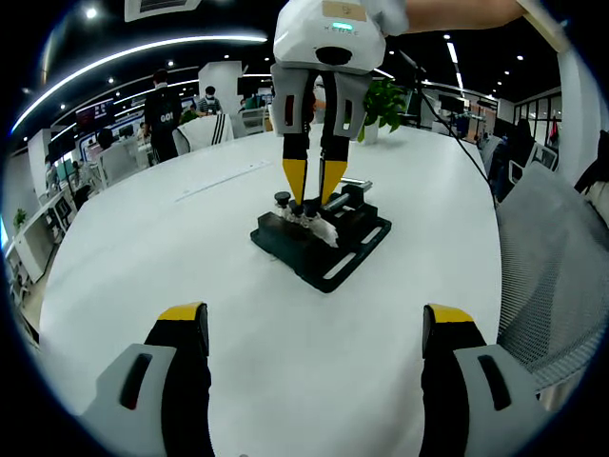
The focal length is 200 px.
### dist the spot at pixel (433,163) to the spot at pixel (154,219) in mm?
824

### The dark stopper at (283,198) from the vise at (324,242), distance in mm?
68

### Quick check: how far is the spot at pixel (186,155) from the spot at pixel (339,190) in mm?
857

### camera distance: the spot at pixel (186,155) less than the vise at (324,242)?
no

### Determine the additional camera distance of the spot at pixel (154,219) over the dark stopper at (283,198). Give it in mm.
99

### From the camera's point of view, is the spot at pixel (382,265) or the spot at pixel (433,163) farther away?
spot at pixel (433,163)

### Estimate the true distance between the spot at pixel (400,96) and the spot at pixel (382,265). Give it in mm.
763

